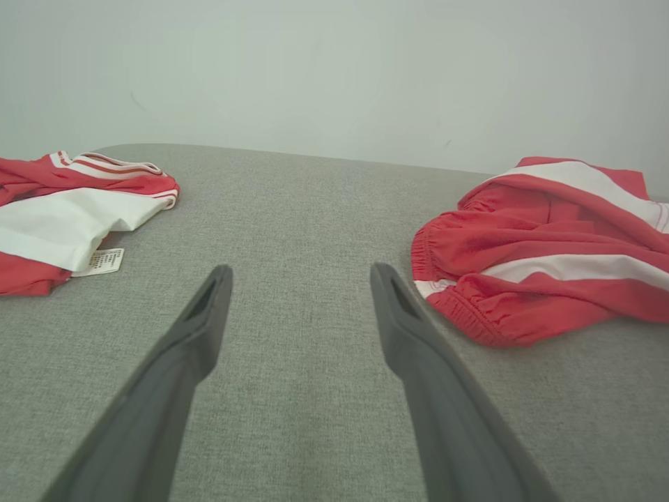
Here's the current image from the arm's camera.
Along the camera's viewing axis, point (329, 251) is 11 in out.
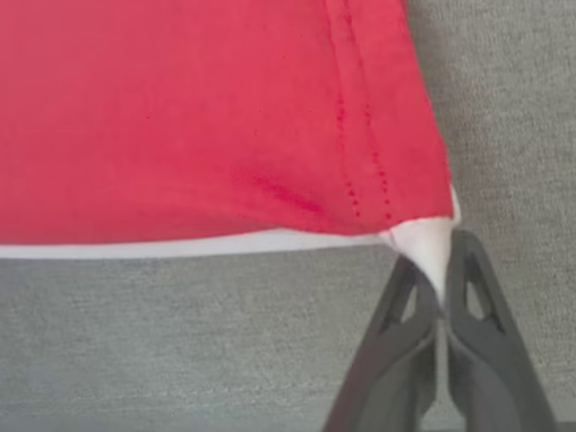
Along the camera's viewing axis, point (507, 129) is 6 in out.
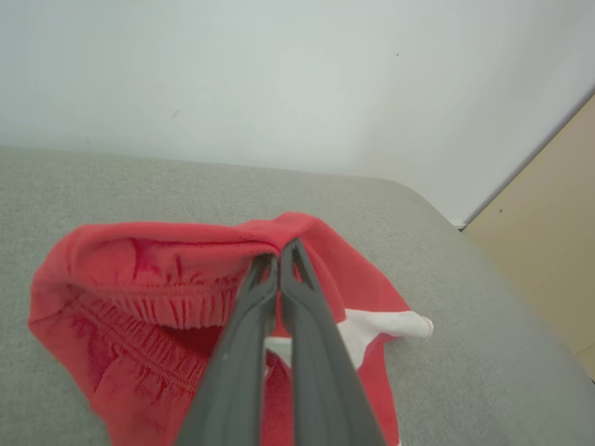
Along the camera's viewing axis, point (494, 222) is 46 in out.
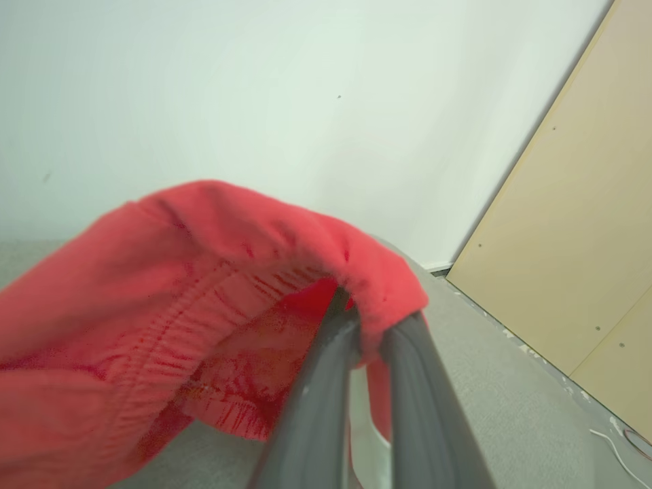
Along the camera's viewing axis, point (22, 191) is 17 in out.
